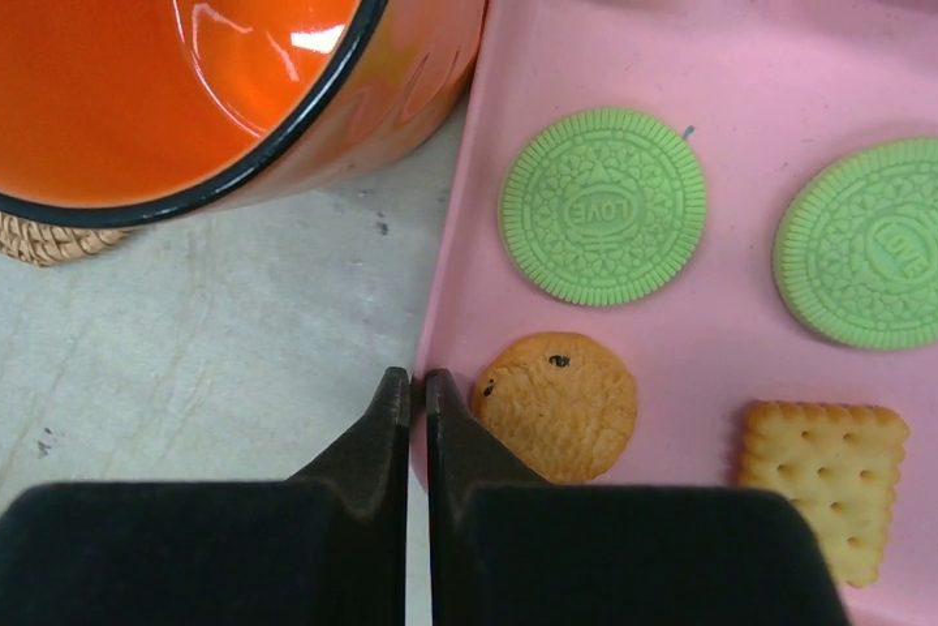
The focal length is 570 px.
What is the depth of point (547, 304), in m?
0.14
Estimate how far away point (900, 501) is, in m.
0.13
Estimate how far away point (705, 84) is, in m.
0.12
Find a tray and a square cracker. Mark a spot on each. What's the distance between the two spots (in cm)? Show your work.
Tray: pixel (799, 81), depth ≈ 11.8 cm
Square cracker: pixel (822, 457), depth ≈ 12.8 cm
Offset in the image plane ≈ 8.2 cm
Depth offset = 12.8 − 11.8 = 1.0 cm
Distance = √(offset in the image plane² + depth offset²) = √(8.2² + 1.0²) = 8.3 cm
